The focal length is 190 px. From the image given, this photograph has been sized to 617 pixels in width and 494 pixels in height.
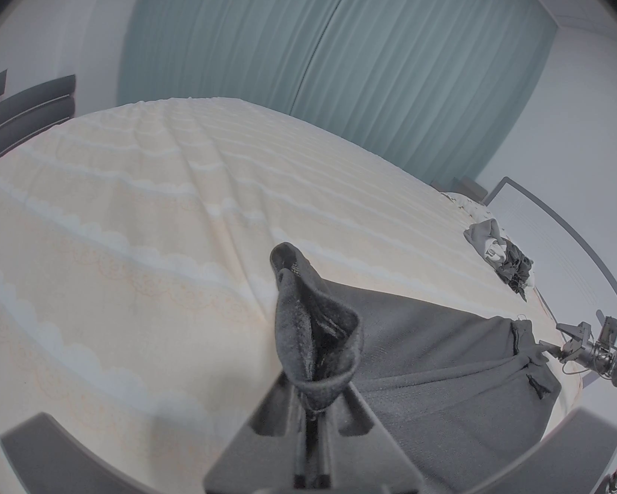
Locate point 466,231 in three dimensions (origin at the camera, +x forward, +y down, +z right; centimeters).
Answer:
(59.9, -6.7, 58.5)

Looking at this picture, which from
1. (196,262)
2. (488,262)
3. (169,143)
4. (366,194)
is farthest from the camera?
(488,262)

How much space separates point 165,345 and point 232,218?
0.373 ft

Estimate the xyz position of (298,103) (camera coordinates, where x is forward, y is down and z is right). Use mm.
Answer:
(1219, -1035, -69)

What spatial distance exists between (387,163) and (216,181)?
1.087 meters

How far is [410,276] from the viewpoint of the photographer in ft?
0.715

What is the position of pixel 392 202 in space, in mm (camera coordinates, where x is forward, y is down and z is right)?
(424, -106, 193)

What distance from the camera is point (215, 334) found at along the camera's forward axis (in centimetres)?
9.5

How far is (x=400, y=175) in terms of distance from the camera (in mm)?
870

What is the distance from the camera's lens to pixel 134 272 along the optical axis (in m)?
0.092

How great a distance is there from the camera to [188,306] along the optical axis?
0.098 m

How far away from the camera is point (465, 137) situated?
122.2 cm

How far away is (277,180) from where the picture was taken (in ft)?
0.863

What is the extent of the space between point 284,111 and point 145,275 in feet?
5.059

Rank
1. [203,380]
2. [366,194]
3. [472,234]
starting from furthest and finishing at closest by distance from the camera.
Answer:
[472,234] > [366,194] > [203,380]

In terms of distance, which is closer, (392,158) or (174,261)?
(174,261)

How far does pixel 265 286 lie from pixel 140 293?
0.257ft

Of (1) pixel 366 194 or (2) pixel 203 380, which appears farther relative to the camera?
(1) pixel 366 194

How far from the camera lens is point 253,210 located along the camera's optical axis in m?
0.187

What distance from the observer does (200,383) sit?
0.072 metres

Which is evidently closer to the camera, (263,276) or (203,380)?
(203,380)

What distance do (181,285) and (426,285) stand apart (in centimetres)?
25.7

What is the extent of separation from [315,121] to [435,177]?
44.82 inches
